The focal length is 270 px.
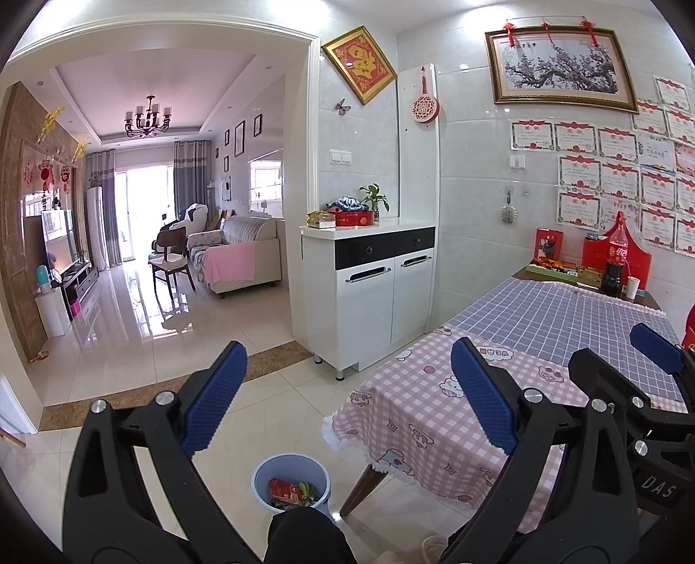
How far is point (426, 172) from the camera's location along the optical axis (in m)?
1.780

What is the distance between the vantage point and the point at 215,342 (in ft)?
6.035

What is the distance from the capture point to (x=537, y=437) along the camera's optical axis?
46mm

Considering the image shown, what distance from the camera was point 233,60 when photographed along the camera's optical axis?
6.990 feet

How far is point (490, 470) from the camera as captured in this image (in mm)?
250

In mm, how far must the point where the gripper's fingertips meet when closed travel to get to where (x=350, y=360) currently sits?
1474

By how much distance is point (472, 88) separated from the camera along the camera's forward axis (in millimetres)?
1367

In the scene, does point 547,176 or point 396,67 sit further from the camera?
point 396,67

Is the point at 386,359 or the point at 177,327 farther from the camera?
the point at 177,327

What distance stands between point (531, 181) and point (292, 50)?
1721 mm

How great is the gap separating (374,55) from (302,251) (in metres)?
1.575

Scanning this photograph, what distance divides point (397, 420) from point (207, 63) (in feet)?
11.481

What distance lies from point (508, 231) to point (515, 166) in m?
0.404

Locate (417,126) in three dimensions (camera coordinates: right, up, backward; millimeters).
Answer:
(501, 1039, -1737)

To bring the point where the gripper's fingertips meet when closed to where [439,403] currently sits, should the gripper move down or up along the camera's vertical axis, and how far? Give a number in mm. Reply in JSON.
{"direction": "down", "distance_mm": 195}

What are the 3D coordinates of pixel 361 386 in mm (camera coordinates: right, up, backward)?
(23, -224, -473)

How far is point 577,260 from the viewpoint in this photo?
3.658 feet

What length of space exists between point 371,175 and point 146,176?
5.273m

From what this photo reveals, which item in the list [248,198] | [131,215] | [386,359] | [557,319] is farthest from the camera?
[131,215]

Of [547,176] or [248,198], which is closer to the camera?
[547,176]

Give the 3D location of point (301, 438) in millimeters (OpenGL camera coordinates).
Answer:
(-222, -788, -1042)

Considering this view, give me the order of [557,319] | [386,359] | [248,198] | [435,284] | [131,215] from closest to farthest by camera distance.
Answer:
[557,319] → [386,359] → [435,284] → [248,198] → [131,215]

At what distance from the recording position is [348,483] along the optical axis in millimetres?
802

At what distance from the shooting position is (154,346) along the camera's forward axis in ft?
5.454

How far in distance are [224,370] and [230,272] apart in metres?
2.828

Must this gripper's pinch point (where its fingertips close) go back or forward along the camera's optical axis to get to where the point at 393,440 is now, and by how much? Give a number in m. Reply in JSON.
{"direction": "forward", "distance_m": 0.307}

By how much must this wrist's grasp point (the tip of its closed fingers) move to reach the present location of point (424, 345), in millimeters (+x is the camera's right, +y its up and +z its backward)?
(169, -141, -441)
